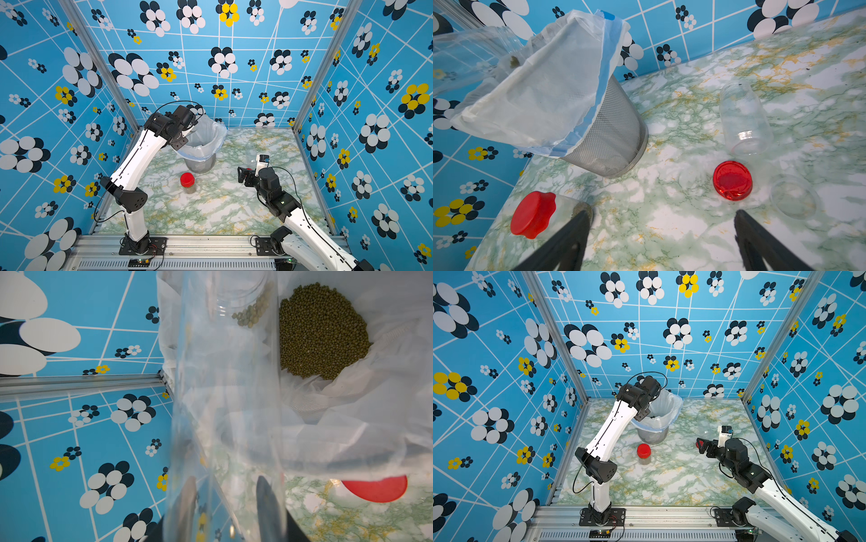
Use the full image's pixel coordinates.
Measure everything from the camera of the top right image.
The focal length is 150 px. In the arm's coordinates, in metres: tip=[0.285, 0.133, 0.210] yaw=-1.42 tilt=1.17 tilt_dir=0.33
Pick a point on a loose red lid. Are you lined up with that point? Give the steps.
Loose red lid: at (732, 180)
Going straight down, the gripper lands at: (708, 244)
Gap right in the image ≈ 0.060 m
Gap up in the image ≈ 0.085 m
Image right, in the arm's axes = (cos(yaw), sin(yaw)) = (cos(-1.42), sin(-1.42)) = (0.150, -0.989)
Image up, in the arm's axes = (-sin(yaw), cos(yaw)) = (0.989, 0.150)
Move = gap right * image right + gap up * image up = 0.060 * (0.150, -0.989) + 0.085 * (0.989, 0.150) = (0.093, -0.047) m
New position = tip + move = (0.285, 0.133) + (0.093, -0.047) = (0.378, 0.086) m
Length of the move = sqrt(0.093^2 + (-0.047)^2) = 0.104 m
Lined up (within 0.02 m)? 0.104 >= 0.02, so no
